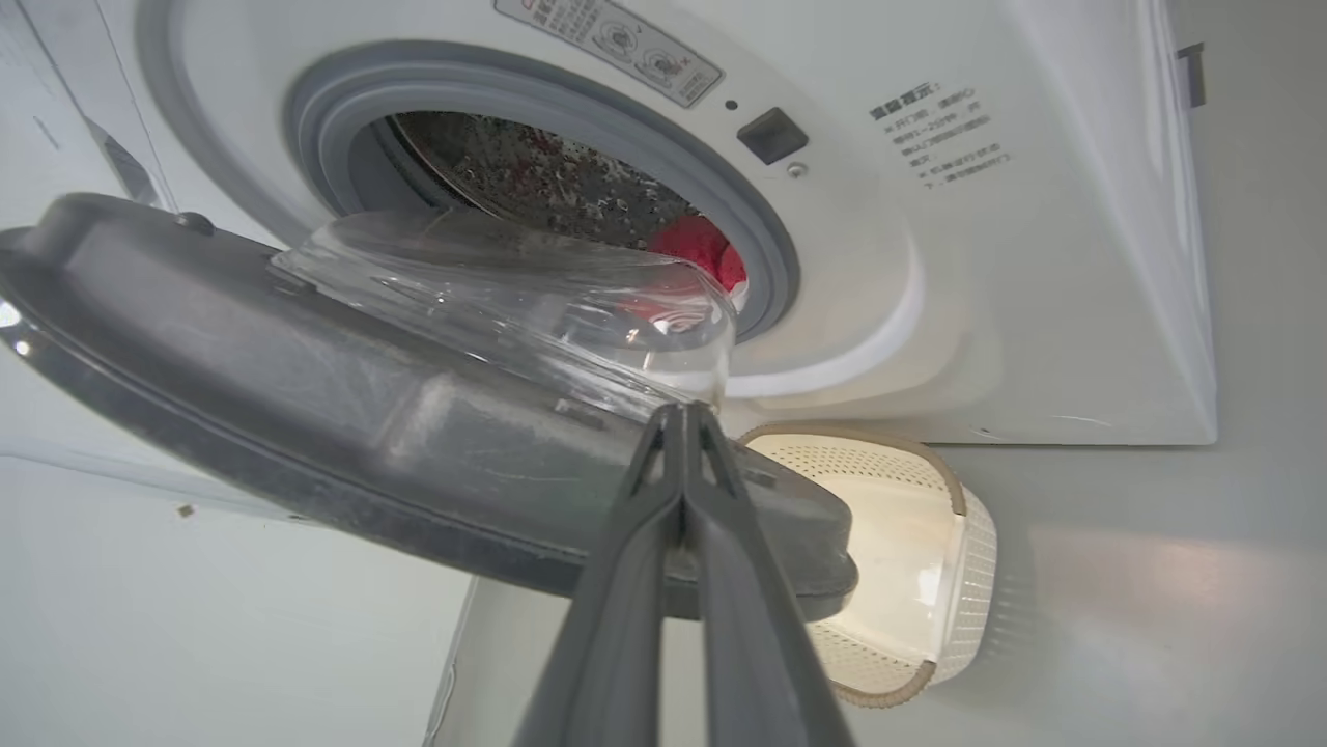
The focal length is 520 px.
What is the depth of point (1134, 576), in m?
0.421
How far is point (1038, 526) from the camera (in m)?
0.491
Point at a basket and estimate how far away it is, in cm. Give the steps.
Position in the image: (896, 644)
Endpoints: (847, 429), (938, 681)
Size in pixels = √((938 − 847)² + (681 − 429)²) = 268 px
Actual size ≈ 24.7 cm
Depth = focal length × actual size ÷ size in pixels = 520 × 24.7 ÷ 268 = 47.9 cm
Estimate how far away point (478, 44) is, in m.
0.232
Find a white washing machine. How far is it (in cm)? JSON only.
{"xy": [905, 263], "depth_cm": 27.5}
